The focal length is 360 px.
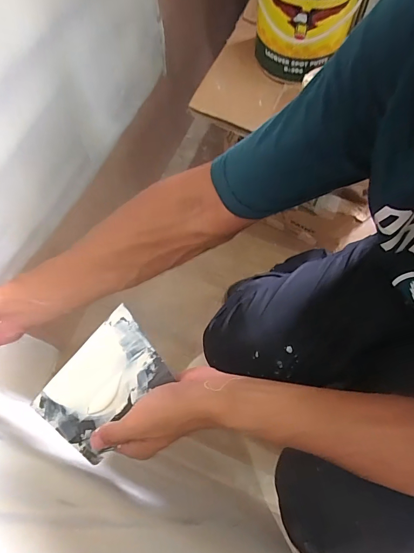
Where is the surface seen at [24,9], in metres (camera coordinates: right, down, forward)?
(-0.296, -0.434, 0.625)

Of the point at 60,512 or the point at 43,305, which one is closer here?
the point at 60,512

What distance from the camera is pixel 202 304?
0.923 meters

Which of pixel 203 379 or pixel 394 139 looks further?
pixel 203 379

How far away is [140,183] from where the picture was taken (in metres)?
1.034

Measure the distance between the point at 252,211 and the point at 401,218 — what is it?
0.412ft

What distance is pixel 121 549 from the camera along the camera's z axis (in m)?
0.221

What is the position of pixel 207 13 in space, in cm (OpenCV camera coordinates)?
(0.5, -84.4, 120.8)

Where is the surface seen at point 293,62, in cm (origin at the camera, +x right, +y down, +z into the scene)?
(15.4, -37.3, 64.6)

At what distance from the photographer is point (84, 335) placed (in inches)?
34.24

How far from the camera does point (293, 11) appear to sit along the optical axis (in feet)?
1.892

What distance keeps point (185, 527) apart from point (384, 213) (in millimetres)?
328

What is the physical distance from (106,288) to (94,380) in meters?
0.110

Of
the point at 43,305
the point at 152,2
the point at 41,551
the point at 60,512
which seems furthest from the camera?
the point at 152,2

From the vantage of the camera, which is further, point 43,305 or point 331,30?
point 331,30

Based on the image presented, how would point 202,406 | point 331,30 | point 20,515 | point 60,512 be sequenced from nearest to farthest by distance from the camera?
point 20,515
point 60,512
point 202,406
point 331,30

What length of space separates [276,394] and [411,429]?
0.355 feet

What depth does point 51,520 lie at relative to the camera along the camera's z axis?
222 mm

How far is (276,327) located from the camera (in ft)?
1.293

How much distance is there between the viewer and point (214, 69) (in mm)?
691

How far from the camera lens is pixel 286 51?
0.635 meters

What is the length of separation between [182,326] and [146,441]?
58.4cm

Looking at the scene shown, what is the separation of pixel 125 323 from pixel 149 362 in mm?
45
